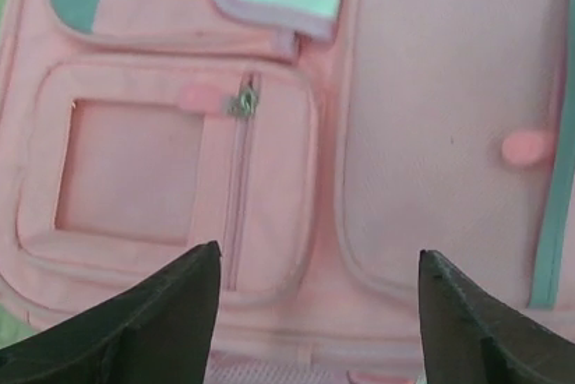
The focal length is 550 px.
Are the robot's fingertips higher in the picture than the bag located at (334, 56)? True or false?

false

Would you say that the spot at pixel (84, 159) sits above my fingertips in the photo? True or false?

true

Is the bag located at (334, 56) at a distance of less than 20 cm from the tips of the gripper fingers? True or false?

true

